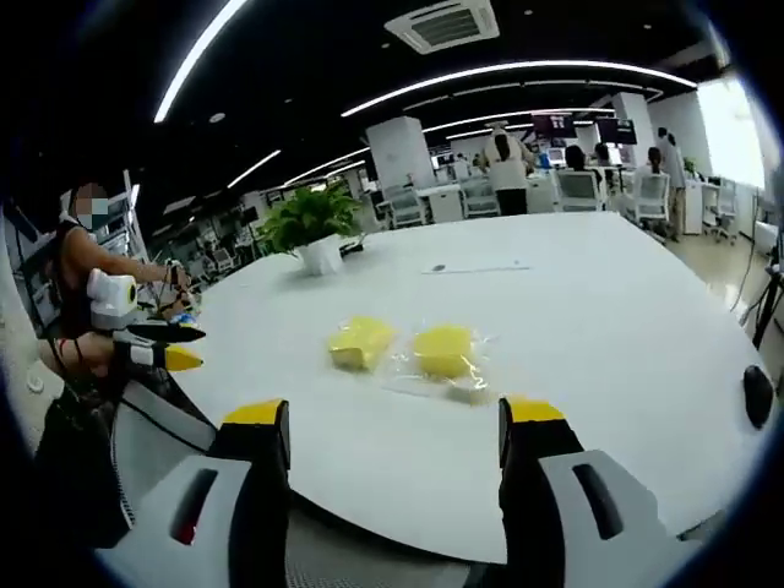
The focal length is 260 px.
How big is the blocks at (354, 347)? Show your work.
Actual span ~ 10.4 cm
Edge pixels: (340, 367), (377, 318)
Span in the image = sqrt((377 - 340)**2 + (367 - 318)**2) = 61 px
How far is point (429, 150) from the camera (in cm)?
574.0
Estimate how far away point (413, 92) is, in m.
3.988
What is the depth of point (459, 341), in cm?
32.8
